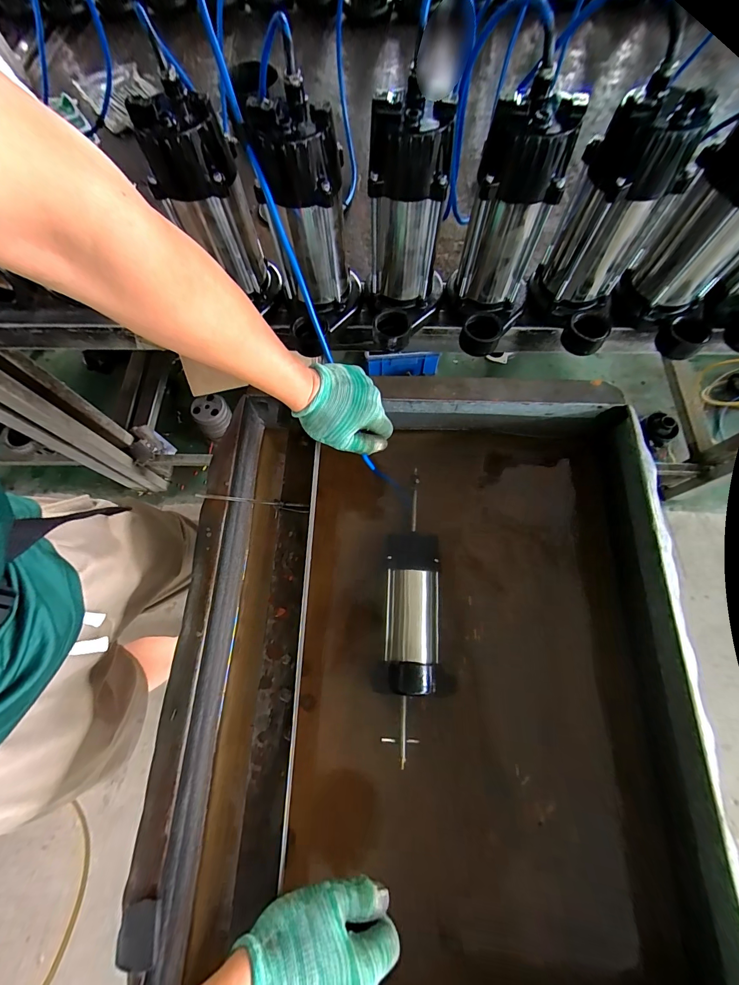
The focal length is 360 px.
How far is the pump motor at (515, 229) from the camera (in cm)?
46.1
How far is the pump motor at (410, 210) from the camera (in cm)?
46.2
